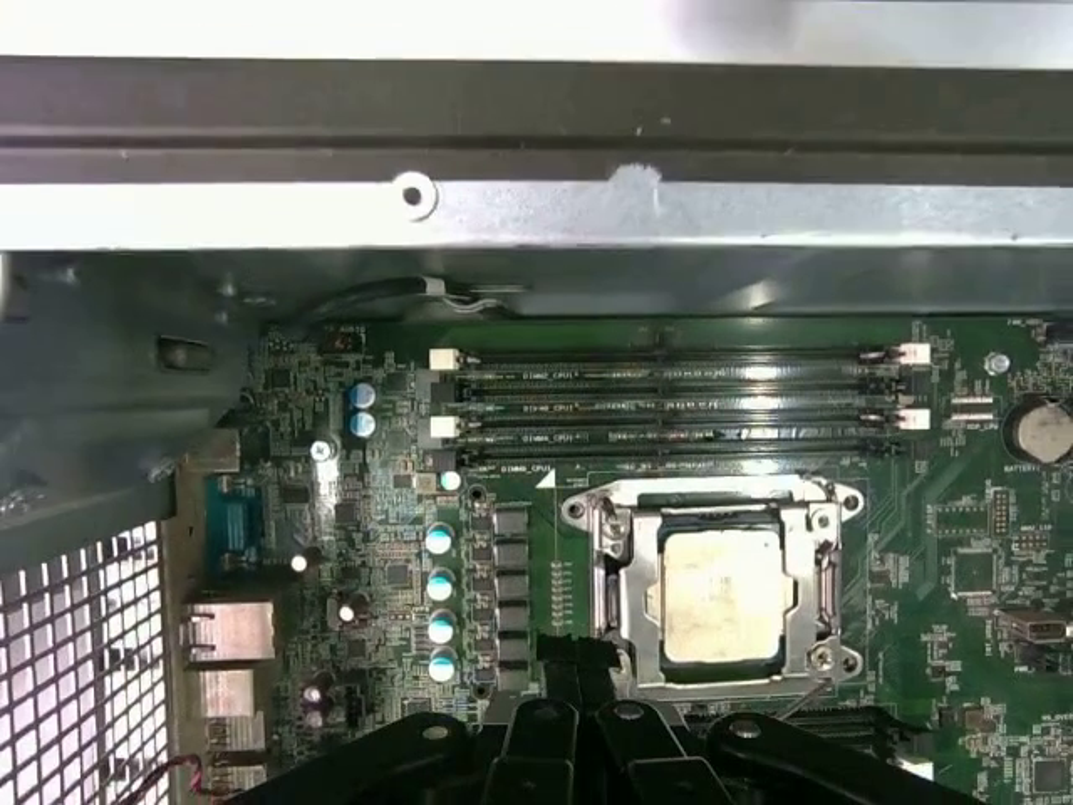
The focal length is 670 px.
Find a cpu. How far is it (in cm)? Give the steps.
Location: (725, 589)
Endpoints: (717, 531), (729, 663)
Size in pixels = sqrt((729 - 717)**2 + (663 - 531)**2) = 133 px
Real size ~ 4.5 cm
Distance = focal length * real size / size in pixels = 670 * 4.5 / 133 = 22.7 cm
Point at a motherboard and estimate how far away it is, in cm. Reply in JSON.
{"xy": [973, 571], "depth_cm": 23.2}
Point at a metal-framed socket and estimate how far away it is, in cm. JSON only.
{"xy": [611, 579], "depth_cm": 22.1}
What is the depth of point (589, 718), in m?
0.114
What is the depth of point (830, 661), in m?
0.224
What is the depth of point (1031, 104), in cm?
7.0
